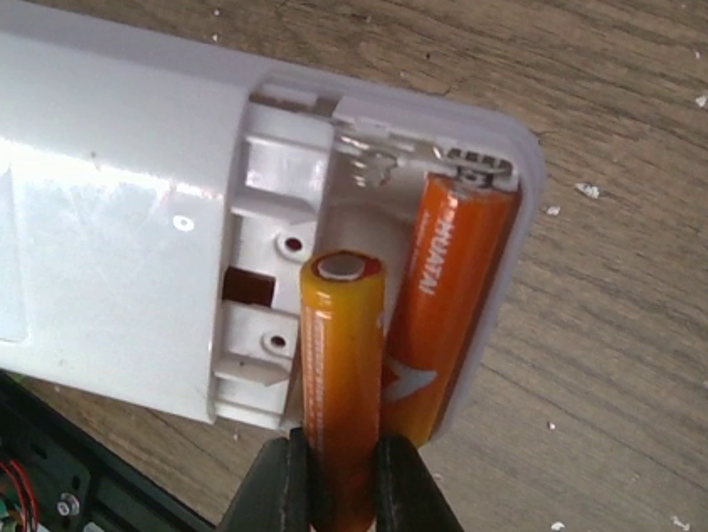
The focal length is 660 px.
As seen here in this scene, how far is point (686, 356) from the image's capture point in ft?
0.868

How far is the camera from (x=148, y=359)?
0.300 feet

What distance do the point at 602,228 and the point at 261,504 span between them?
0.229m

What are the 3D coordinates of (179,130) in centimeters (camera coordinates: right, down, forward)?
(-1.9, -1.5, 7.3)

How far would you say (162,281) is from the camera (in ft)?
0.273

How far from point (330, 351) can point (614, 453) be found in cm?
24.6

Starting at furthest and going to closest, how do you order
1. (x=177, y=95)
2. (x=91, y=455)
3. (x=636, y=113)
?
(x=91, y=455)
(x=636, y=113)
(x=177, y=95)

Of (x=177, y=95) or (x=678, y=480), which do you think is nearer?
(x=177, y=95)

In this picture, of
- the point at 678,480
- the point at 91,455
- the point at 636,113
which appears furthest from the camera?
the point at 91,455

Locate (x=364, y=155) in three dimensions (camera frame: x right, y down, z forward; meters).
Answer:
(0.001, -0.013, 0.076)

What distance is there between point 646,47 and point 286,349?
0.218 m

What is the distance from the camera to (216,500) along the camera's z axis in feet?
1.284

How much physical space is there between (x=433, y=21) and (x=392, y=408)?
0.738 feet

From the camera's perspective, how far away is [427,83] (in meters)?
0.284

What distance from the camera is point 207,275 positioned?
0.267ft

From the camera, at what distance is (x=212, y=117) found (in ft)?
0.238

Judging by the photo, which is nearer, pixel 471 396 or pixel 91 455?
pixel 471 396

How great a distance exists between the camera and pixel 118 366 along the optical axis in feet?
0.306

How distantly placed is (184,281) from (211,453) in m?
0.326

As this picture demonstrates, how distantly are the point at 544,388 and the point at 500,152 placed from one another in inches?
9.38

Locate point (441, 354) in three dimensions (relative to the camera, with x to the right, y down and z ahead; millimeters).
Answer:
(11, 11, 86)

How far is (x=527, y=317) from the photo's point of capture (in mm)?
289

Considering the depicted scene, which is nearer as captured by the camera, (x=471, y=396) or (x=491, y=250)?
(x=491, y=250)
